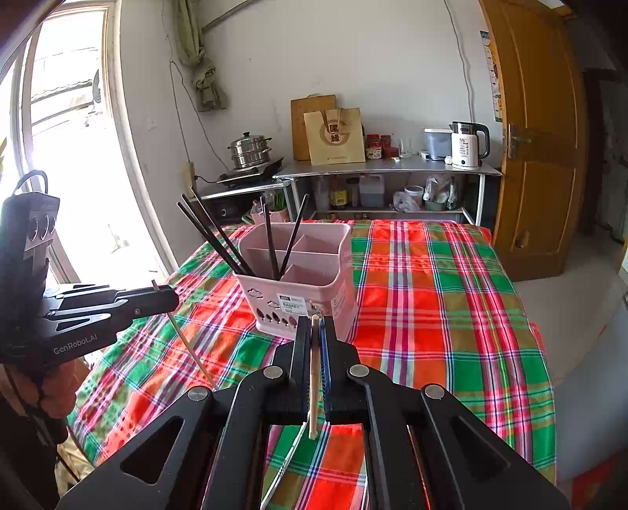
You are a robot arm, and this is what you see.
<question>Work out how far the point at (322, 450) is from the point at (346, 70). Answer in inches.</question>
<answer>67.7 in.</answer>
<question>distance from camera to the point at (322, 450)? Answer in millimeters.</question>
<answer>200 mm.</answer>
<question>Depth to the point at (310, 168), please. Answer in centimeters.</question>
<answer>124.5 cm.</answer>
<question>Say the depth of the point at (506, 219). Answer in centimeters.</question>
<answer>99.8 cm.</answer>
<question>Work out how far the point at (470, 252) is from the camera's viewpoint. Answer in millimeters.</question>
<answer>435 mm.</answer>
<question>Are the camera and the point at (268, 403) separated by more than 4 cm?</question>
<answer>Yep.</answer>
